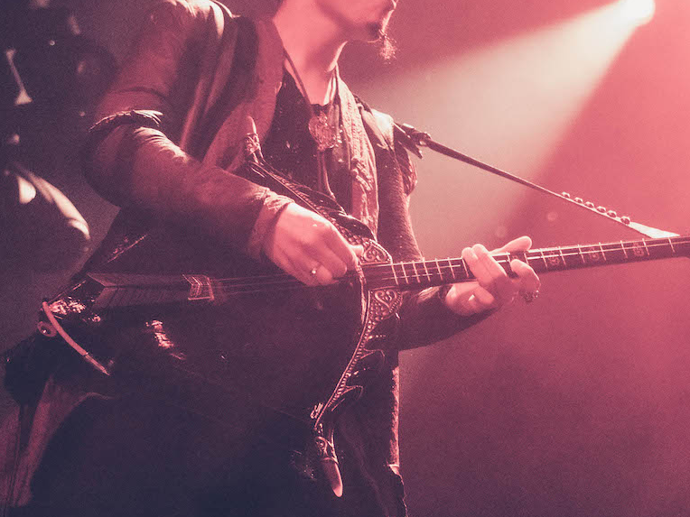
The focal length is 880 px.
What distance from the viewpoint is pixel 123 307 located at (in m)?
1.59

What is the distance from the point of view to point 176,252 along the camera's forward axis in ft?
5.60

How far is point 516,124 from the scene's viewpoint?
4.38 meters

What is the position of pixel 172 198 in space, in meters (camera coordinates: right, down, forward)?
(-0.29, -0.10, 1.57)

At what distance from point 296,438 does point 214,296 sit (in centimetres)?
30

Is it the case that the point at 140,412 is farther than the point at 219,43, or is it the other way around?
the point at 219,43

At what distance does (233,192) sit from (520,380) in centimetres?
289

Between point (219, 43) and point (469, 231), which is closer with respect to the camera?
point (219, 43)

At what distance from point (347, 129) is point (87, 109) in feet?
5.28

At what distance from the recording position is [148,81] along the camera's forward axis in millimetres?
1782

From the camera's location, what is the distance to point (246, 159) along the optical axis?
1.76 m

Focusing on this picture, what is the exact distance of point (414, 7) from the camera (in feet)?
14.1

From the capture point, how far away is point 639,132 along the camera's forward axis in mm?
4414

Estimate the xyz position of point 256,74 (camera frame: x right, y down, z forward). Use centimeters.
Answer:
(-18, -38, 192)

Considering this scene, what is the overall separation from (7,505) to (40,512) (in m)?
0.11

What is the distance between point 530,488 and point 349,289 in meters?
2.72

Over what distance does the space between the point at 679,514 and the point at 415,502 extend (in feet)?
4.24

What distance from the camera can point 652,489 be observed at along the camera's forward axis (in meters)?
4.08

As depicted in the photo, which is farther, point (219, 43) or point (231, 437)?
point (219, 43)

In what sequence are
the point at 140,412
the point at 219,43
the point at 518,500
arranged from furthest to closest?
1. the point at 518,500
2. the point at 219,43
3. the point at 140,412

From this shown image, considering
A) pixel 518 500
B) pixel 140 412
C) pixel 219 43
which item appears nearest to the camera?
pixel 140 412

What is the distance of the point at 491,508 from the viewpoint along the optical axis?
397 cm

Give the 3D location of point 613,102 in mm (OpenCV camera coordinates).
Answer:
(1348, -780, 4416)
